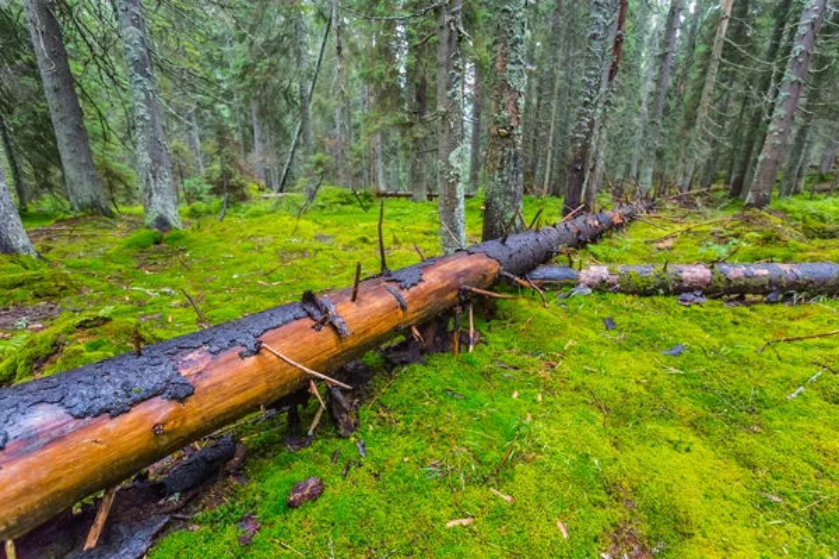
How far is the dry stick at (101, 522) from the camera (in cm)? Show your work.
Endpoints: (112, 487), (87, 550)
True size ≈ 25.8 cm
Apparent size = √((112 - 87)² + (550 - 487)²) = 68 px
Focal length ≈ 360 px
Distance = focal length × true size / apparent size = 360 × 25.8 / 68 = 136.6 cm
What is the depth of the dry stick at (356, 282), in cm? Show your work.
Endpoints: (359, 262), (353, 302)
True size ≈ 25.3 cm
Apparent size = √((359 - 353)² + (302 - 262)²) = 40 px
Distance = focal length × true size / apparent size = 360 × 25.3 / 40 = 227.7 cm
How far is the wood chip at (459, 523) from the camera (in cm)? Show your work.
Endpoints: (445, 524), (474, 521)
True size ≈ 13.1 cm
Apparent size = √((474 - 445)² + (524 - 521)²) = 29 px
Distance = focal length × true size / apparent size = 360 × 13.1 / 29 = 162.6 cm
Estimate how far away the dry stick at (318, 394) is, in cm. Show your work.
Endpoints: (310, 380), (323, 408)
True size ≈ 17.0 cm
Apparent size = √((323 - 310)² + (408 - 380)²) = 31 px
Distance = focal length × true size / apparent size = 360 × 17.0 / 31 = 197.4 cm
